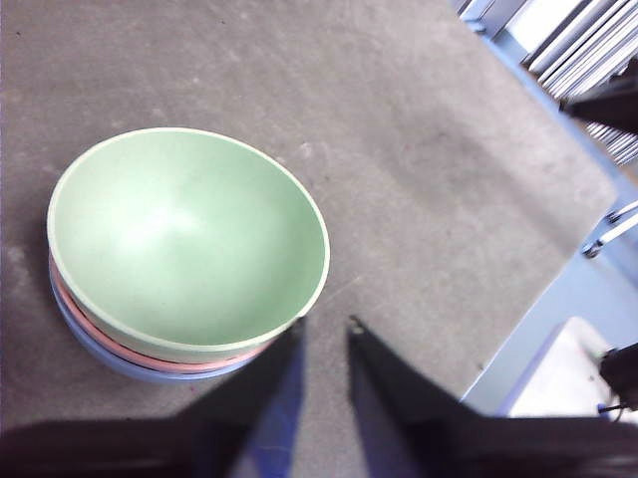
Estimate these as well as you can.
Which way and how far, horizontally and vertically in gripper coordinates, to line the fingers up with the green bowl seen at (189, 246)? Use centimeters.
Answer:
left by 10.7 and down by 5.7
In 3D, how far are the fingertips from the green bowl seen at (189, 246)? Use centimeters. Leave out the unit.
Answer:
24.6
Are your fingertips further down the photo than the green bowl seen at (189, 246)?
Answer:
yes
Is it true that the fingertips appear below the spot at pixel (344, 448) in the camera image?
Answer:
no
